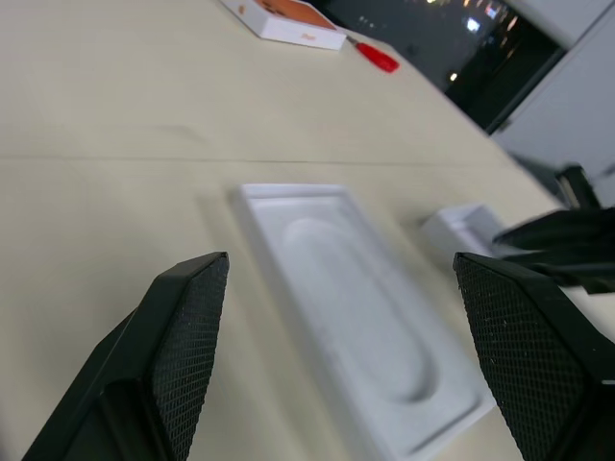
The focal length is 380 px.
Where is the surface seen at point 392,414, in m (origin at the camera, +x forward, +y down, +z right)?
(0.192, 0.093, 0.043)

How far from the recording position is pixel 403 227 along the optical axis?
329 millimetres

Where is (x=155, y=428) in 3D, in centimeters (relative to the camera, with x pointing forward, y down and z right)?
(6.0, 3.1, -2.5)

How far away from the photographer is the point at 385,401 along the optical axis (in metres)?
0.20

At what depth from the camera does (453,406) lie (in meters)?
0.21

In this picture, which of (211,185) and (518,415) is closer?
(518,415)

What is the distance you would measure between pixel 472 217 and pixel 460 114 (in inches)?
15.74

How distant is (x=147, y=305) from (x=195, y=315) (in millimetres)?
10

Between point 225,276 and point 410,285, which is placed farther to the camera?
point 410,285

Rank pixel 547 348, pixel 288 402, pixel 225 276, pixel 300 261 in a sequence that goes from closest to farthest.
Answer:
1. pixel 547 348
2. pixel 225 276
3. pixel 288 402
4. pixel 300 261

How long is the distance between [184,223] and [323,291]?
3.68 inches

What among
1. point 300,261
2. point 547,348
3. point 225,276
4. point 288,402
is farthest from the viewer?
point 300,261

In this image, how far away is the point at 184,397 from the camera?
0.07 metres

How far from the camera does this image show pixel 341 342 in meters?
0.21

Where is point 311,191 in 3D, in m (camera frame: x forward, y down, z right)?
(0.292, -0.033, 0.002)

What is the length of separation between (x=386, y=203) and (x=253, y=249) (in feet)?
0.52

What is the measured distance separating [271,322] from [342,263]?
7.8 centimetres

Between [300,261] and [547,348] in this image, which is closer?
[547,348]

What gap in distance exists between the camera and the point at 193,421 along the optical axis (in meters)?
0.07

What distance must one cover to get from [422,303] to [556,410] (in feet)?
0.69

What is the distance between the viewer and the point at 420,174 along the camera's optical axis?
42.5cm

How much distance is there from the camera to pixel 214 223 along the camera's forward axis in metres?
0.23

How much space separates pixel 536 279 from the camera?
7.4cm
